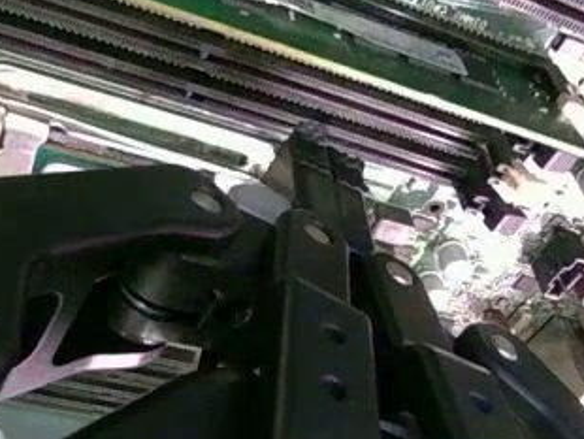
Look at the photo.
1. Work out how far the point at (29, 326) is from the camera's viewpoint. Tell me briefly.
92 millimeters from the camera.
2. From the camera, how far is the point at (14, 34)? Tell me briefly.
Around 149 millimeters.
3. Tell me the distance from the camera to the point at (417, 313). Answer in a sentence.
I'd say 114 millimeters.
